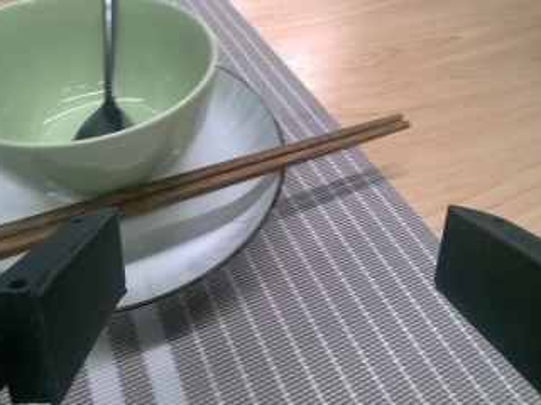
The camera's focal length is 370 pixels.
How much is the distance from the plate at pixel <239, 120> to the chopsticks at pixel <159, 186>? Somewhere around 81 millimetres.
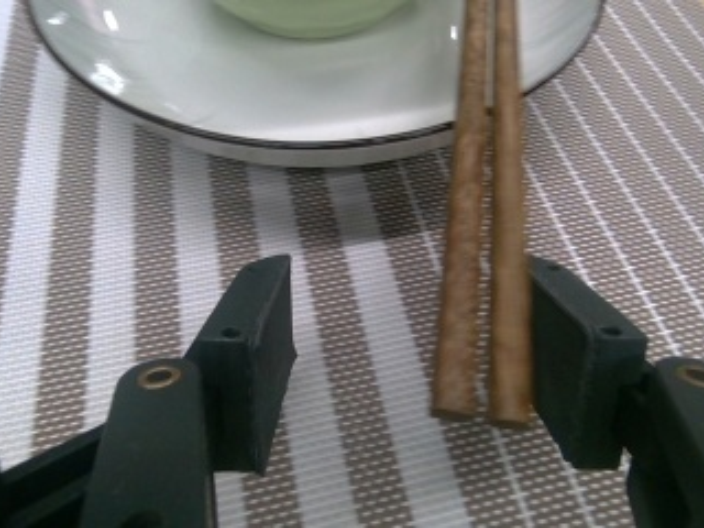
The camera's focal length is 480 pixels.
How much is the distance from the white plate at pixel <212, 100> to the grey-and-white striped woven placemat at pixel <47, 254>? Somewhere around 65 millimetres.
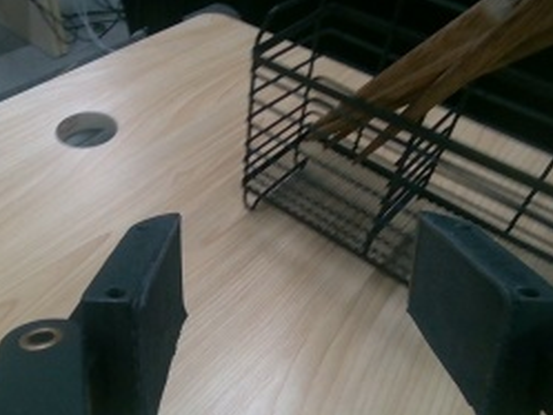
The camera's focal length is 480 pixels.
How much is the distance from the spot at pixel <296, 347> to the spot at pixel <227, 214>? Somewhere around 111 millimetres.
